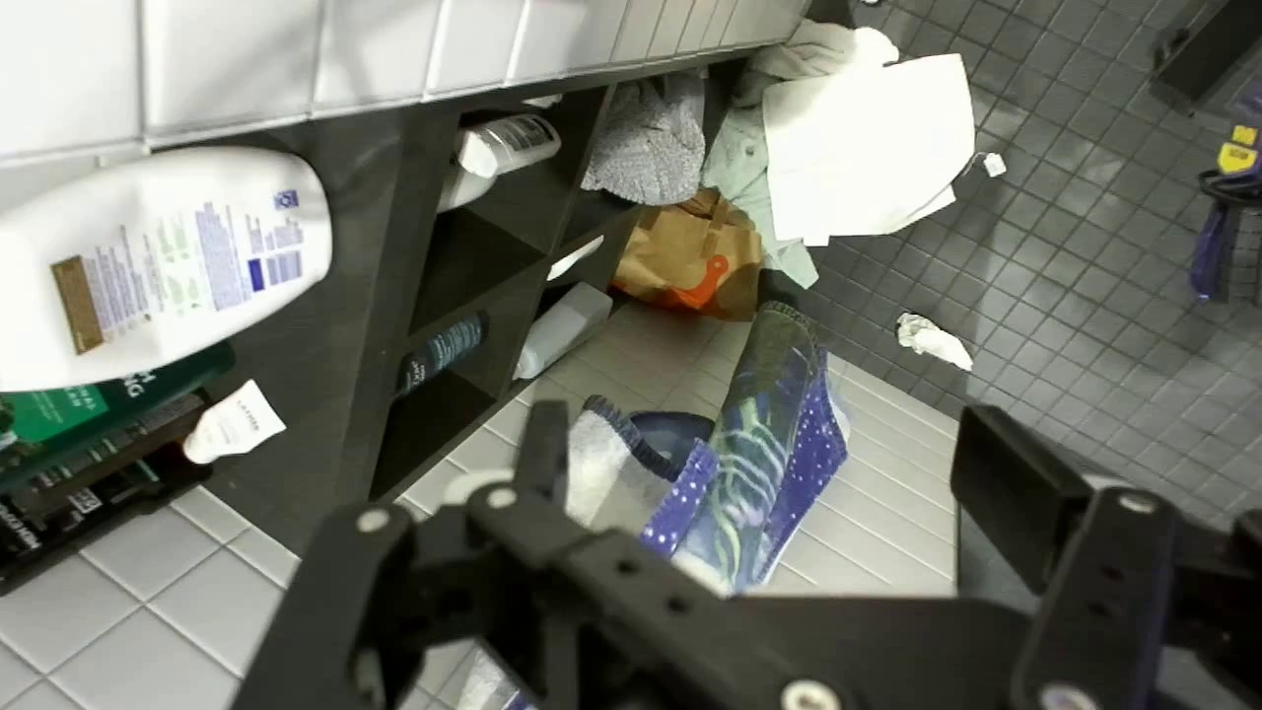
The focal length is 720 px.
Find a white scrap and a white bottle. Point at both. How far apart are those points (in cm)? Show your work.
White scrap: pixel (922, 336), depth ≈ 127.5 cm
White bottle: pixel (572, 319), depth ≈ 100.0 cm
Difference across the image ≈ 59.5 cm
Depth difference = 127.5 - 100.0 = 27.5 cm
Total distance = √(difference across the image² + depth difference²) = √(59.5² + 27.5²) = 65.5 cm
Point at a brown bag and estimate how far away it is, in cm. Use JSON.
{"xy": [690, 262], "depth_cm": 111.9}
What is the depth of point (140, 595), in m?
0.583
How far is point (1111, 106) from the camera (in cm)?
107.1
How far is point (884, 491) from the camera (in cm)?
109.6
